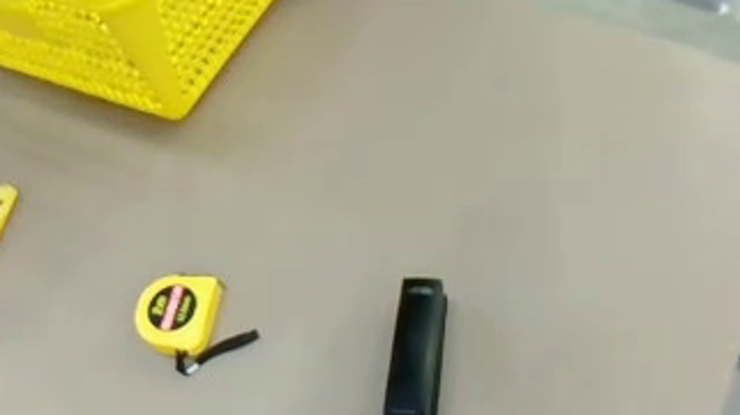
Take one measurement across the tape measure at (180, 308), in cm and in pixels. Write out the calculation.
True size ≈ 7.1 cm
Edge pixels: (160, 279), (213, 355)
Size in the image = √((213 - 160)² + (355 - 279)²) = 93 px
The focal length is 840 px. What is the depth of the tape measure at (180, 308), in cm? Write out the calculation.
Distance from the camera = focal length × true size / size in the image = 840 × 7.1 / 93 = 64.1 cm
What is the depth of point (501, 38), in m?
0.720
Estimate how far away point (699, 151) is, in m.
0.623
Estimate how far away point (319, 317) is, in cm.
61.0
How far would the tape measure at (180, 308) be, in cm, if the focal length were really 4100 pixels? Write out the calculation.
Distance from the camera = focal length × true size / size in the image = 4100 × 7.1 / 93 = 313.0 cm
